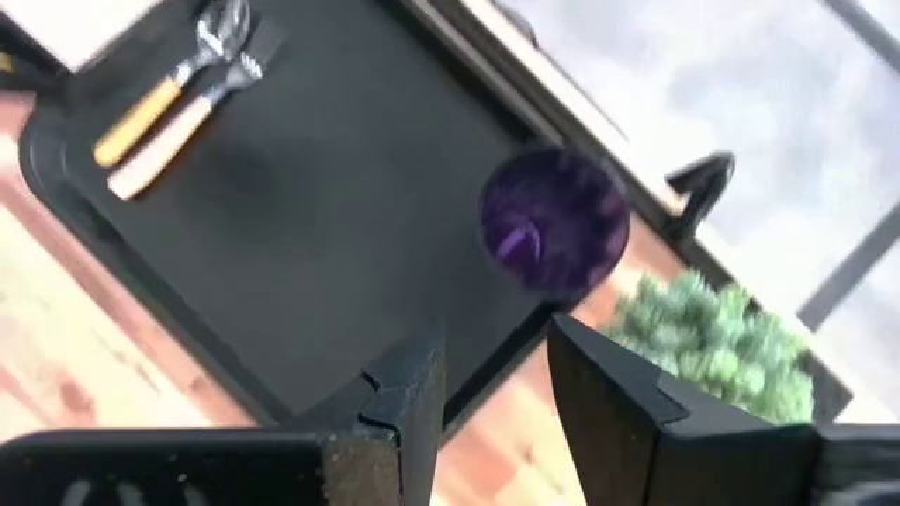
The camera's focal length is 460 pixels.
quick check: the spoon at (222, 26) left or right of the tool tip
left
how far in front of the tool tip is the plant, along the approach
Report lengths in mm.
161
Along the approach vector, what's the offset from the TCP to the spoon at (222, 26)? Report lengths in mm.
371
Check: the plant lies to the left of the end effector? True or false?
False
